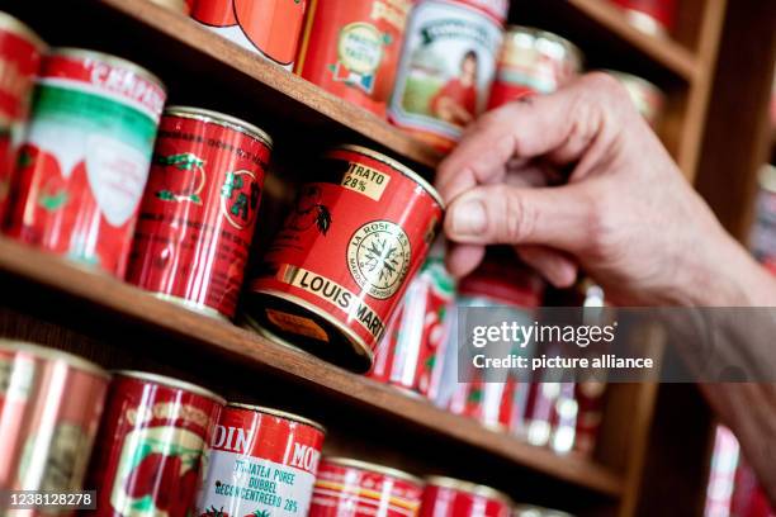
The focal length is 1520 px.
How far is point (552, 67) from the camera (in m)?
0.761
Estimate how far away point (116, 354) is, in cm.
69.9
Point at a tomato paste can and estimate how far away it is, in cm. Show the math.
Pixel: (345, 255)
Opposite edges: (299, 346), (396, 161)
Apparent size = sqrt((396 - 299)**2 + (346 - 161)**2) = 209 px
True size ~ 8.9 cm
Depth = focal length * true size / apparent size = 1520 * 8.9 / 209 = 64.7 cm
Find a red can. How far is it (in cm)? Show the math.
Pixel: (86, 159)
Opposite edges: (71, 257), (102, 55)
Apparent size = sqrt((102 - 71)**2 + (257 - 55)**2) = 204 px
True size ~ 8.0 cm
Depth = focal length * true size / apparent size = 1520 * 8.0 / 204 = 59.6 cm
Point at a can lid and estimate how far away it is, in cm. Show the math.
Pixel: (394, 166)
Opposite edges: (344, 143), (444, 202)
Apparent size = sqrt((444 - 344)**2 + (202 - 143)**2) = 116 px
True size ~ 5.0 cm
Depth = focal length * true size / apparent size = 1520 * 5.0 / 116 = 65.5 cm
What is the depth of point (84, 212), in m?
0.592
